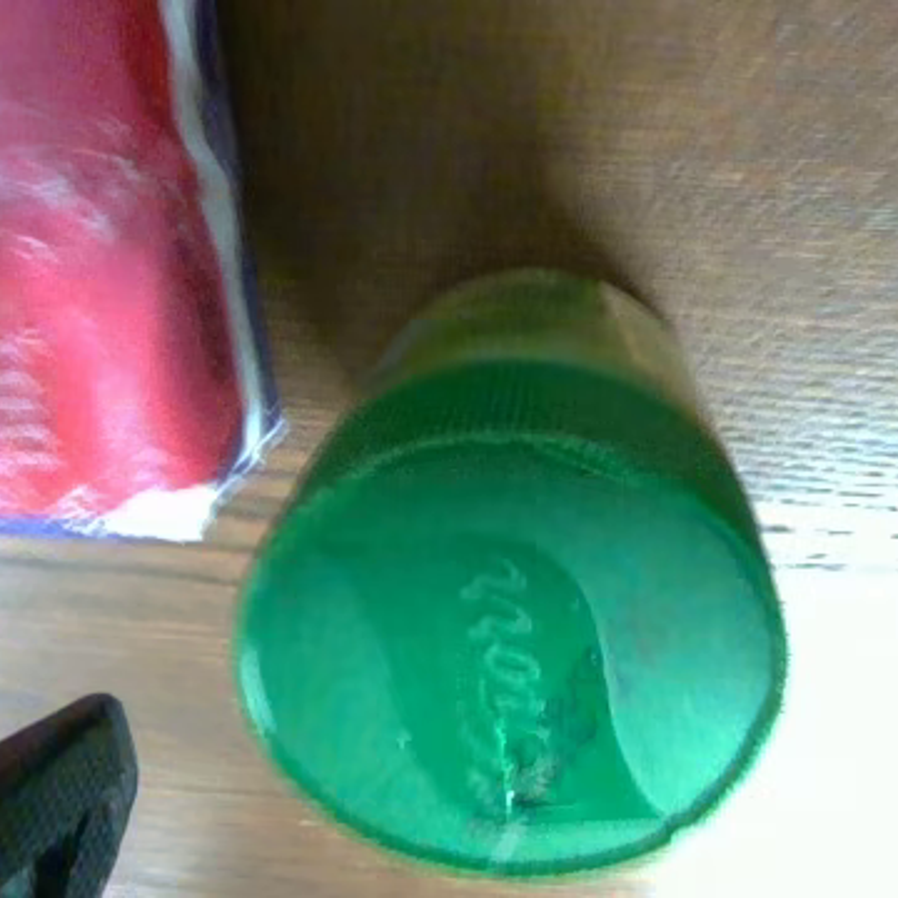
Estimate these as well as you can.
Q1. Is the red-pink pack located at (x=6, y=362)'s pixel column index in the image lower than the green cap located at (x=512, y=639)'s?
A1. Yes

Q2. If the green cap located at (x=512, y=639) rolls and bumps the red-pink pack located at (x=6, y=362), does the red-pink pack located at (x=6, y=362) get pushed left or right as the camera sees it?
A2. Left

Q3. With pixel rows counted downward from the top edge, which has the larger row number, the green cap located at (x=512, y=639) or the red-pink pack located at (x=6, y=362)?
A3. The green cap

